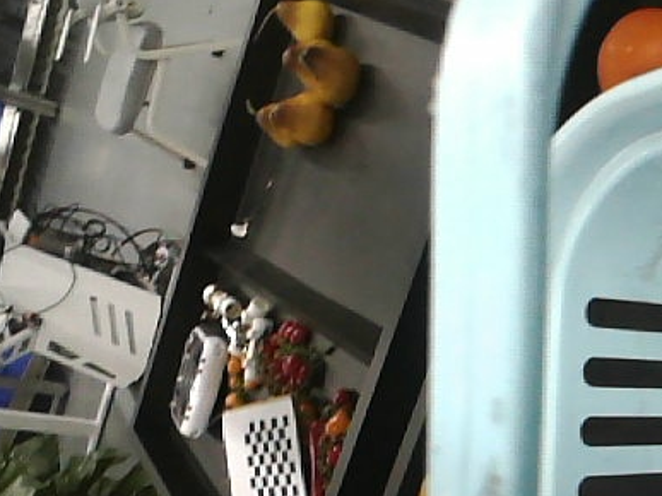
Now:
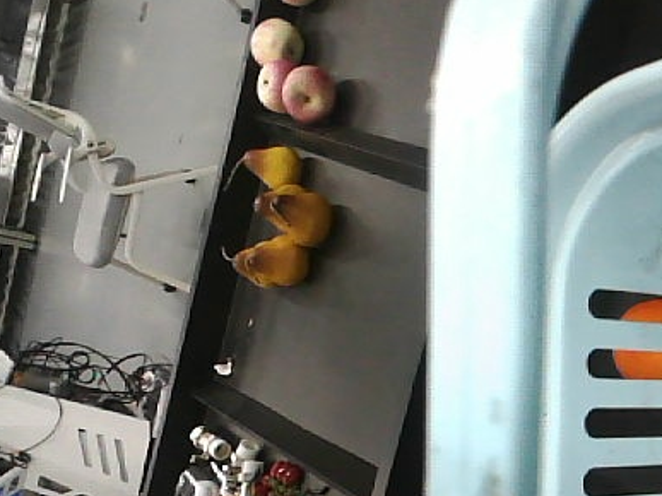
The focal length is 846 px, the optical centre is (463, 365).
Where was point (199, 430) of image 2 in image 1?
[211, 288]
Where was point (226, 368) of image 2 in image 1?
[242, 229]
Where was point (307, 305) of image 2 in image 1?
[327, 167]
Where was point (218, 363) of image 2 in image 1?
[234, 224]
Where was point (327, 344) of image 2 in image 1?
[345, 207]
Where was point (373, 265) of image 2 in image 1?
[398, 128]
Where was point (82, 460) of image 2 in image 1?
[93, 329]
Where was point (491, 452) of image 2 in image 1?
moved
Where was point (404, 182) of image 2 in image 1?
[437, 40]
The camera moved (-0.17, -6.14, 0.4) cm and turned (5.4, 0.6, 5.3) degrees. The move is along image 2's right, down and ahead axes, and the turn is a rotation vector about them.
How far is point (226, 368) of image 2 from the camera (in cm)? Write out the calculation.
Match in image 1: (242, 229)
Lens distortion: small
Without the rotation = (242, 229) rotated by (-5.4, -0.6, -5.3) degrees = (227, 331)
Disparity in y = 331 - 368 = -37 px
Pixels from centre = 331 - 365 = -34 px
Depth = (focal length · move down - pixels from centre · move ahead) / disparity = (846 · (-6.14) - (-34) · 0.4) / (-37) = (-5194.44 - (-13.6)) / (-37) = -5180.84 / (-37) = 140.0 cm
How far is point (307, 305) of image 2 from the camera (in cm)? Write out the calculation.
Match in image 1: (327, 167)
Lens distortion: small
Without the rotation = (327, 167) rotated by (-5.4, -0.6, -5.3) degrees = (306, 263)
Disparity in y = 263 - 305 = -42 px
Pixels from centre = 263 - 365 = -102 px
Depth = (focal length · move down - pixels from centre · move ahead) / disparity = (846 · (-6.14) - (-102) · 0.4) / (-42) = (-5194.44 - (-40.8)) / (-42) = -5153.64 / (-42) = 122.7 cm
